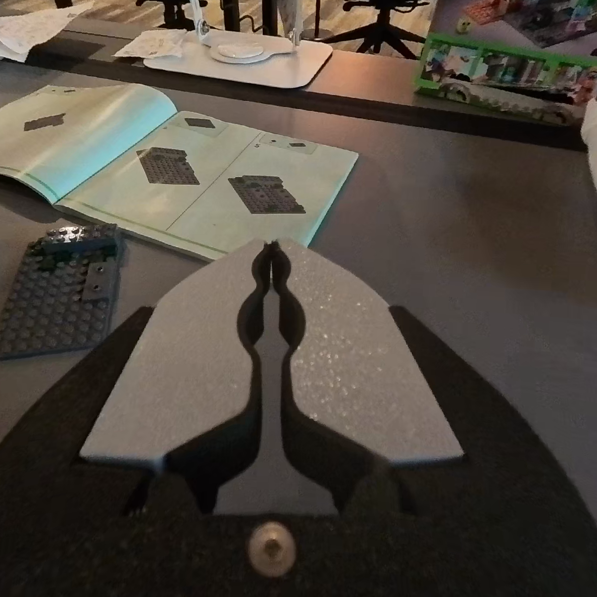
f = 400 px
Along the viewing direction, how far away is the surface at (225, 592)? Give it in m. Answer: The surface at (225, 592) lies at roughly 0.048 m from the camera.
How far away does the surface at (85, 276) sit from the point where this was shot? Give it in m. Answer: The surface at (85, 276) lies at roughly 0.255 m from the camera.
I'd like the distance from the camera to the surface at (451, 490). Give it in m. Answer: From the lens, the surface at (451, 490) is about 0.064 m away.
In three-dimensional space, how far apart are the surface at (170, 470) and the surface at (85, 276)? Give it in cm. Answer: The distance from the surface at (170, 470) to the surface at (85, 276) is 22.9 cm.
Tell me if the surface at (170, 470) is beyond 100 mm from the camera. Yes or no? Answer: no
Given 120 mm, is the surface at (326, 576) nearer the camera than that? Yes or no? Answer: yes
